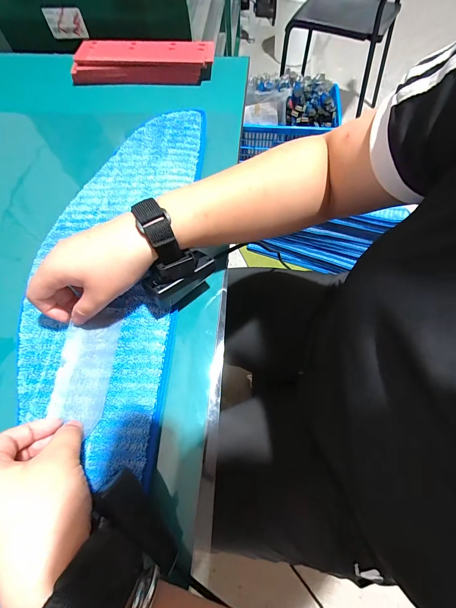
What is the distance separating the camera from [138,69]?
0.485m

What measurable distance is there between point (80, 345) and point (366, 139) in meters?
0.318

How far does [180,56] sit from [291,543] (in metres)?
0.747

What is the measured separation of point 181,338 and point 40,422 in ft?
0.450

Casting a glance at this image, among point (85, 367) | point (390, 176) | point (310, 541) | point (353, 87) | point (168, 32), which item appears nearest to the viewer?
point (390, 176)

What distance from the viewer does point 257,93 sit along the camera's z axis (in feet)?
3.821

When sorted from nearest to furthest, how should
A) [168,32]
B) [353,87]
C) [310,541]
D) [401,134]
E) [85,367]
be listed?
[401,134] → [85,367] → [310,541] → [168,32] → [353,87]

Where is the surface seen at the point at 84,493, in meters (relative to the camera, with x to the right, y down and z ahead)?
(-0.090, 0.118, 0.177)

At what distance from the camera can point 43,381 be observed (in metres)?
0.265

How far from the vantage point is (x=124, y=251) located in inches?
9.25

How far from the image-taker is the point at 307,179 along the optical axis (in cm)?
27.5

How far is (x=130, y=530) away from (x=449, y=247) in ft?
0.925

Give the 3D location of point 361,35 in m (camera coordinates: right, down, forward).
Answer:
(0.568, -1.142, 1.206)

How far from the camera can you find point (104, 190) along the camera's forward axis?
37.0cm

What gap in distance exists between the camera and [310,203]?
28.2 cm

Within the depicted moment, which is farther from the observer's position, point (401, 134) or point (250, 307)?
point (250, 307)

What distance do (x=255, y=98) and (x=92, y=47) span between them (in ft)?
2.817

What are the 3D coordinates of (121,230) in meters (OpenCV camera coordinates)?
(-0.088, -0.061, 0.234)

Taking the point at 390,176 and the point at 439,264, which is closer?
the point at 439,264

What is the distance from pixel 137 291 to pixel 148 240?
0.267ft

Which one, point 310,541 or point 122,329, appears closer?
point 122,329

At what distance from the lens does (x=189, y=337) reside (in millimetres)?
296

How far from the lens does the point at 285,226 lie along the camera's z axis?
11.71 inches
